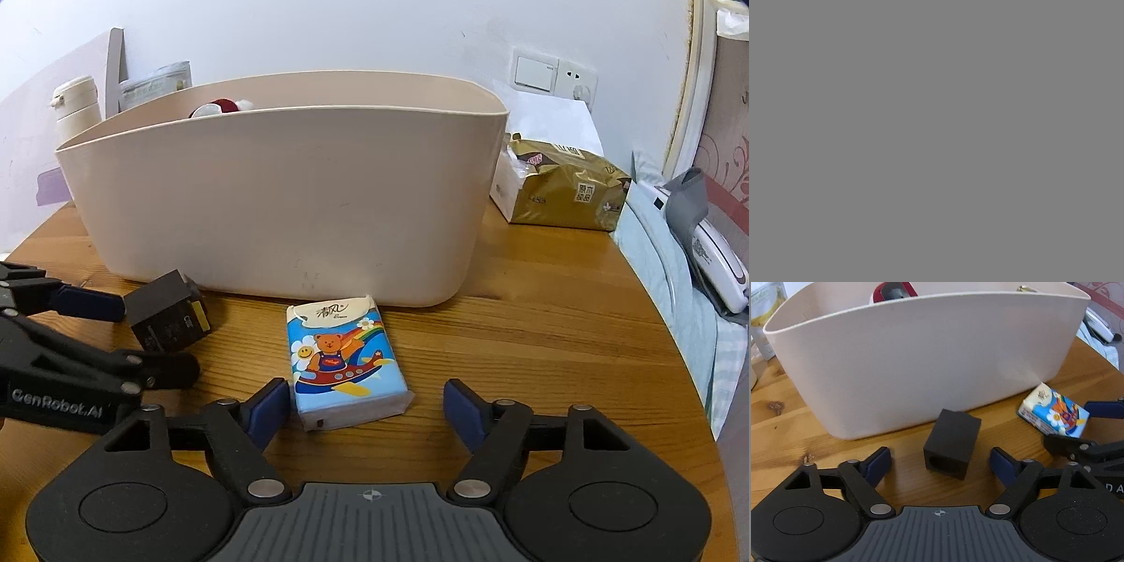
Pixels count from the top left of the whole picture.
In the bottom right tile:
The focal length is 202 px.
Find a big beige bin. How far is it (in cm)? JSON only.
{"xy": [919, 366], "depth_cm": 12.2}
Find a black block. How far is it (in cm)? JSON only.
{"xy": [952, 444], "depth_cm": 13.7}
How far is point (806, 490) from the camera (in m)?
0.062
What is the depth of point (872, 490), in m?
0.073
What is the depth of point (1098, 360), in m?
0.280
